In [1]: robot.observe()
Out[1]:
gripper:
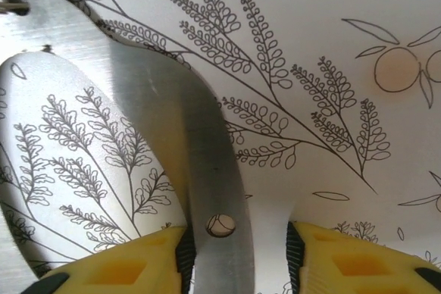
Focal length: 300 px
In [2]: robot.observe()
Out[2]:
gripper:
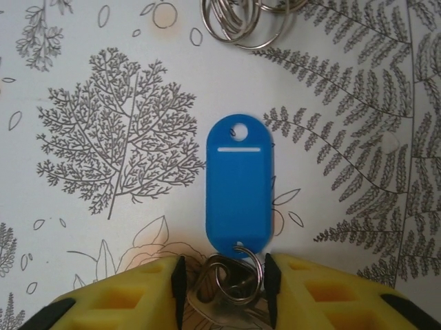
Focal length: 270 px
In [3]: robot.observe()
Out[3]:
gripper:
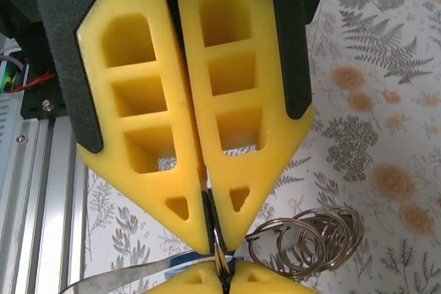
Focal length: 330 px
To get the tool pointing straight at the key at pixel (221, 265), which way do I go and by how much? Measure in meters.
0.001 meters left and 0.011 meters up
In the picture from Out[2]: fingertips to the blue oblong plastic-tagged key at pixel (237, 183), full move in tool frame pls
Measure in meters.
0.004 meters right, 0.027 meters up and 0.011 meters forward
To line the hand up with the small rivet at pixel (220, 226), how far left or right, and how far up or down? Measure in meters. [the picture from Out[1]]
0.006 meters left and 0.005 meters up
